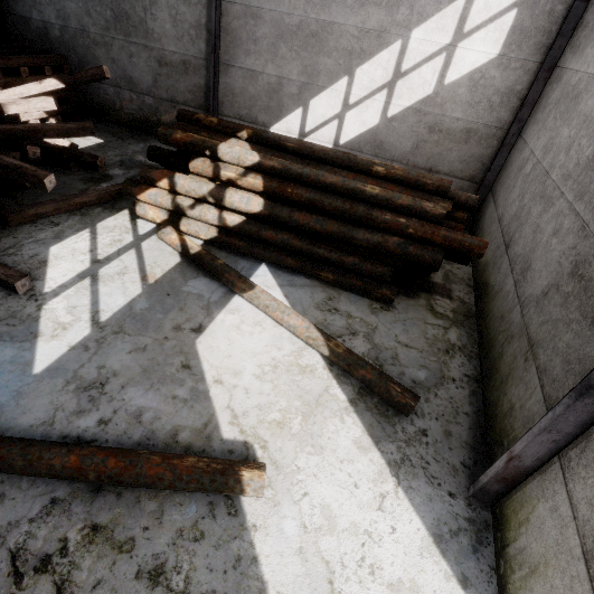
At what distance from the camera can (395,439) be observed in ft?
14.7

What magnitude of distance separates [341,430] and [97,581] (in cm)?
279

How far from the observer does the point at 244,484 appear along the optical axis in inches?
136

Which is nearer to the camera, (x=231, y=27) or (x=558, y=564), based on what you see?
(x=558, y=564)

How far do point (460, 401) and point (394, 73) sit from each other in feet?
25.6

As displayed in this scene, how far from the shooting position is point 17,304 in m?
5.08

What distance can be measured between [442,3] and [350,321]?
7286mm

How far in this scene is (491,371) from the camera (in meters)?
5.30

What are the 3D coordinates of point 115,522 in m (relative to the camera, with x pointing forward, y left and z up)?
(3.24, 1.69, -2.10)

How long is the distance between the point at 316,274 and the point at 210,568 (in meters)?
4.72

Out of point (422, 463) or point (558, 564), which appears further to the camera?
point (422, 463)

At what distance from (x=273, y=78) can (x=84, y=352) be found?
8659 millimetres

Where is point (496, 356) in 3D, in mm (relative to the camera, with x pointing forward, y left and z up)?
(5345, -2905, -874)

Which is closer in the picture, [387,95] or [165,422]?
[165,422]

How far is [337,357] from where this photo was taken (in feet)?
16.7

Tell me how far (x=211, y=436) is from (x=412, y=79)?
909 cm

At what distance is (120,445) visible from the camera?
379 centimetres

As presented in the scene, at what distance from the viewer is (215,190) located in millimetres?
6686

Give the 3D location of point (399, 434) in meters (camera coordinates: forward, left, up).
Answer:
(4.54, -1.29, -1.74)

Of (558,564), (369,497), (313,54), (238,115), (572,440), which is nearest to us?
(558,564)

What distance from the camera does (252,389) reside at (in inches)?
184

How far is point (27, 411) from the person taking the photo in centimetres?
389

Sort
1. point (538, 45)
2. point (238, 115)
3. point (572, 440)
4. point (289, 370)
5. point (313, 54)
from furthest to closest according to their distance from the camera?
1. point (238, 115)
2. point (313, 54)
3. point (538, 45)
4. point (289, 370)
5. point (572, 440)
